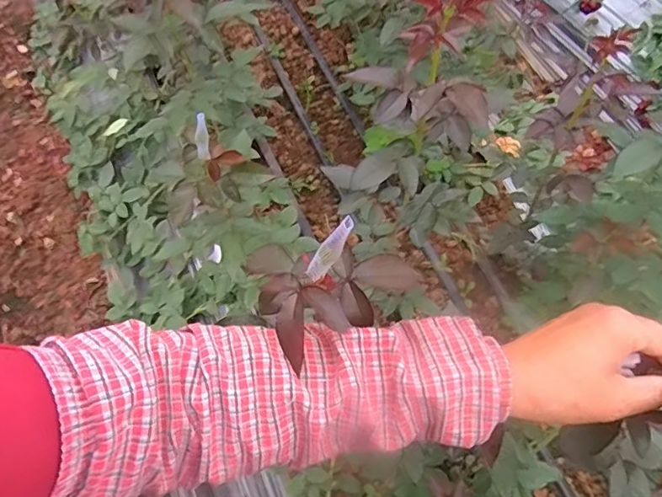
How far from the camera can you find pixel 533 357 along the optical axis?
337mm

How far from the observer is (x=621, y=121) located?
648 mm

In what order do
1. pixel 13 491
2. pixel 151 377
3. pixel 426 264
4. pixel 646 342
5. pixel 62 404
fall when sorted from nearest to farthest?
pixel 13 491, pixel 62 404, pixel 151 377, pixel 646 342, pixel 426 264

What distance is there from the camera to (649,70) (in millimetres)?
1414

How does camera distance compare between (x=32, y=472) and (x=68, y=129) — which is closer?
(x=32, y=472)

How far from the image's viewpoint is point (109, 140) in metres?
1.190

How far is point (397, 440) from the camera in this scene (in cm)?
32.8

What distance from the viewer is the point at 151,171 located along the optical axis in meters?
1.142

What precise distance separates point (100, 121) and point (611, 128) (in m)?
1.083

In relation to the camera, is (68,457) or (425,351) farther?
(425,351)

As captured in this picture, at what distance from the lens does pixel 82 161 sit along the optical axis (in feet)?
4.032

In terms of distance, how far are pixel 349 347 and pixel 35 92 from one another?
69.11 inches

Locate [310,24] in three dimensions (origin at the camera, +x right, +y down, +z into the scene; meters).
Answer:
(-0.054, -0.590, 1.313)

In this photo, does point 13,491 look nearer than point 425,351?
Yes

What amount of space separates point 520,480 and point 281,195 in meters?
0.569

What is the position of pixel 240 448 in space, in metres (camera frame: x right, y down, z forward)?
(-0.056, 0.124, 0.310)

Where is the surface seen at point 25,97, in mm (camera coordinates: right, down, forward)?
(-1042, -516, 1705)

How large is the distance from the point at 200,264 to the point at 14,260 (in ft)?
2.488

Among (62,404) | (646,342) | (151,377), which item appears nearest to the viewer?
(62,404)

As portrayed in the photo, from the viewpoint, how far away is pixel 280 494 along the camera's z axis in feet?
3.002

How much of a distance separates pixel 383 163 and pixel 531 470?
425 millimetres

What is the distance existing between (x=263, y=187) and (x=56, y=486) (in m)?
0.690

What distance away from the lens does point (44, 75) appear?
148.8cm
